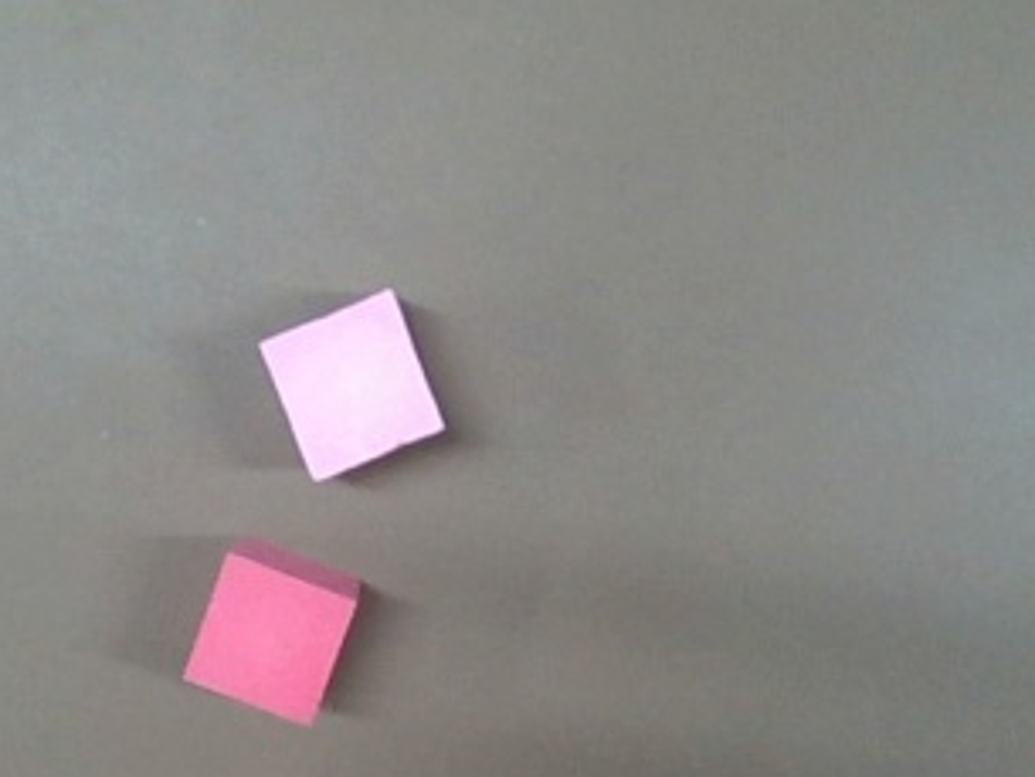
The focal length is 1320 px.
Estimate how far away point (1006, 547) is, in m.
0.615
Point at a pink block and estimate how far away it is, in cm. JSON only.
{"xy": [351, 378], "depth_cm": 55.0}
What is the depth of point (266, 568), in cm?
56.3
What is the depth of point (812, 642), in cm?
62.2
